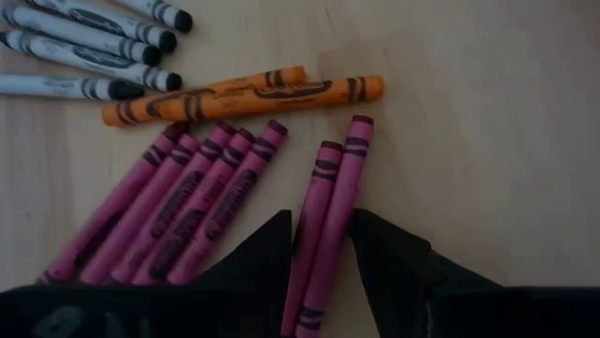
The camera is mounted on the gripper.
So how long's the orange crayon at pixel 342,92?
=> 3.3 inches
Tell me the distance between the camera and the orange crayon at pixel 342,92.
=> 4.5 inches
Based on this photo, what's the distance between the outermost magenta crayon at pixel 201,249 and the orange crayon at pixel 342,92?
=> 3.1 inches
